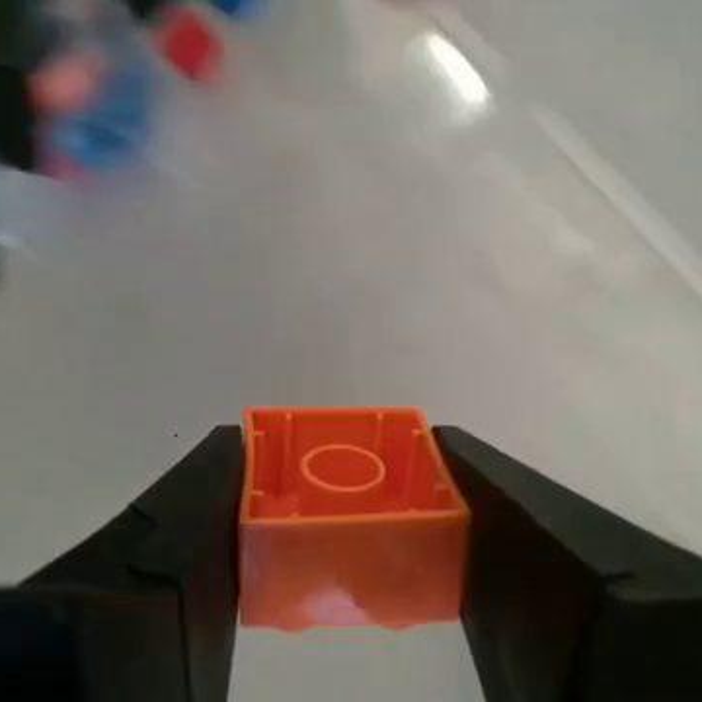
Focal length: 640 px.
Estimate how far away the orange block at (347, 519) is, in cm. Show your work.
Actual size ≈ 3.0 cm
Edges: (240, 519), (468, 519)
Size in the image = 468 − 240 = 228 px
Depth = focal length × actual size ÷ size in the image = 640 × 3.0 ÷ 228 = 8.4 cm
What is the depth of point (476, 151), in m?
0.278
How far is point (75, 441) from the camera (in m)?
0.360
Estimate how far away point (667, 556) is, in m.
0.062
